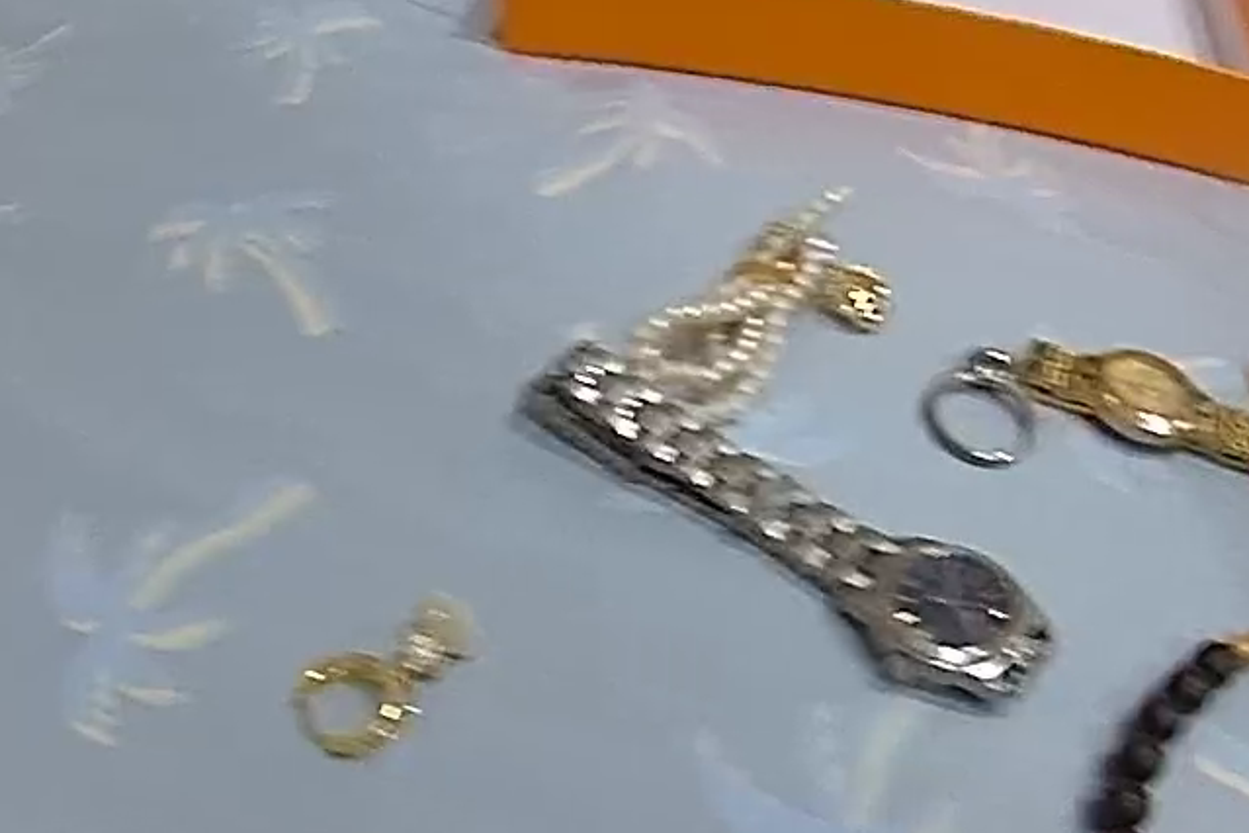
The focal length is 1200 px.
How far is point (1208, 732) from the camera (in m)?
0.165
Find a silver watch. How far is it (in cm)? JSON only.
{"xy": [804, 526], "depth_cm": 18.1}
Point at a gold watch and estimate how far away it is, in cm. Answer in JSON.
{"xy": [1205, 419], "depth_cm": 20.7}
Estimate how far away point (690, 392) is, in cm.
19.9
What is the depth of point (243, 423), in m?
0.195
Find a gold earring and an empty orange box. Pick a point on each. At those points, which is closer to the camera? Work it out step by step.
Gold earring: at (384, 683), depth ≈ 16.0 cm
Empty orange box: at (872, 47), depth ≈ 27.2 cm
Comparison: 16.0 < 27.2
Closer: gold earring
